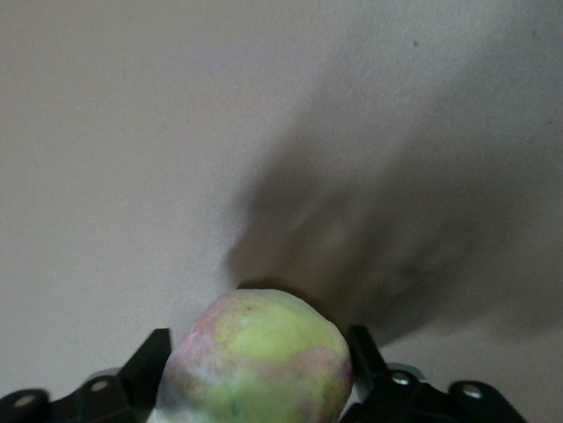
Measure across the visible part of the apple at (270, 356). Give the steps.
Physical size: about 6.6 cm
Edges: (170, 356), (349, 356)
Size in pixels = 349 - 170 = 179 px
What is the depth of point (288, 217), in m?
0.141
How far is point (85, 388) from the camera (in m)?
0.105
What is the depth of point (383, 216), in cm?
12.8
